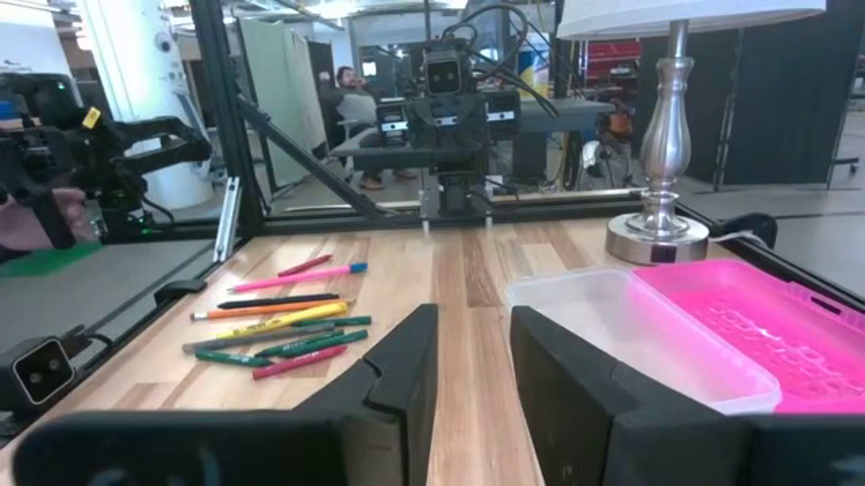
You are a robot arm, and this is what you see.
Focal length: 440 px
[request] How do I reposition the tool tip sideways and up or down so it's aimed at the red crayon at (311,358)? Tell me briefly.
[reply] That's 12.6 centimeters to the left and 18.7 centimeters down.
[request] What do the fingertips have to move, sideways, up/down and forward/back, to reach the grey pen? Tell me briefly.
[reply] About 23.8 centimeters to the left, 19.5 centimeters down and 28.4 centimeters forward.
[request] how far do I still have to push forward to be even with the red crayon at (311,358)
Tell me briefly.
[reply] It's 25.0 centimeters.
